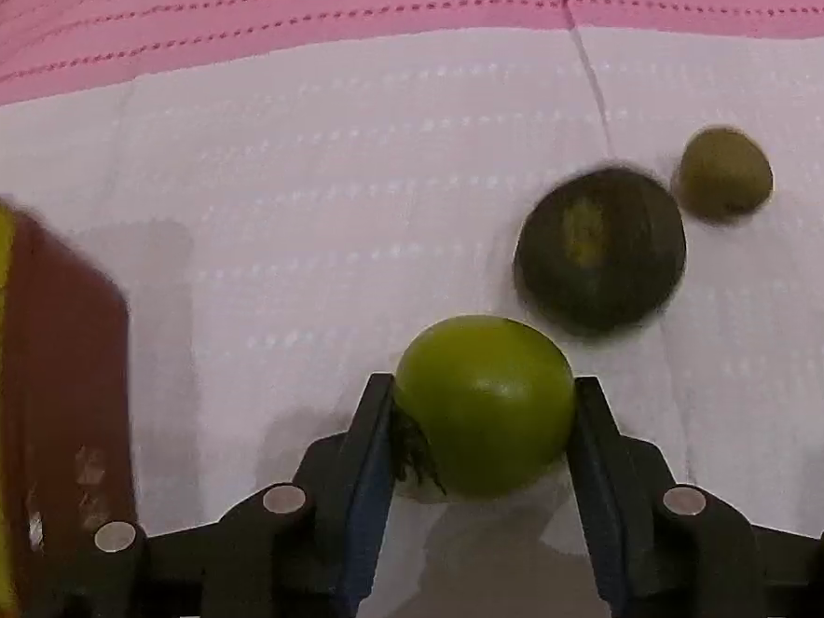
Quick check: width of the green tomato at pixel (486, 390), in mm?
33 mm

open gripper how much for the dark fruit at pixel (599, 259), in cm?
4.0 cm

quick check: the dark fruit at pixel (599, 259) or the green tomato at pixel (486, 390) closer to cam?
The green tomato

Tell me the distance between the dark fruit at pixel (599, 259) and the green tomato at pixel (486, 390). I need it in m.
0.043 m

